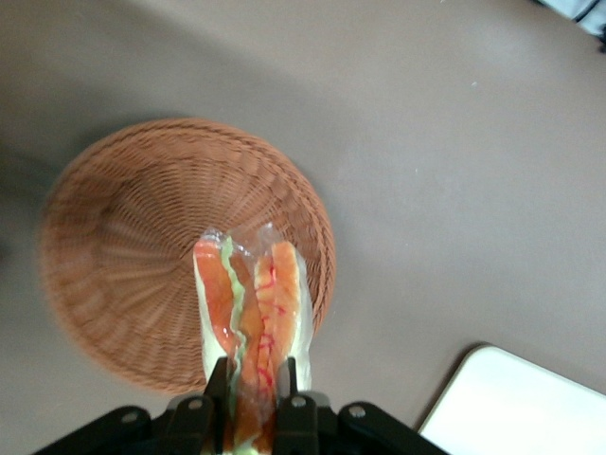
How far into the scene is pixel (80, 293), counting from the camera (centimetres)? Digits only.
38.0
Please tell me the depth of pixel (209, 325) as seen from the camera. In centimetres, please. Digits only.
15.7
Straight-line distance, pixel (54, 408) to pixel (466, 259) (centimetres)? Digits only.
52.9
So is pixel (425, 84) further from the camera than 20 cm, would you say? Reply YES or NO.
YES
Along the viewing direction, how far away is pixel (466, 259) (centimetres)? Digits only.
44.7
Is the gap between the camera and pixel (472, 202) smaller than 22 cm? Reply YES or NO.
NO
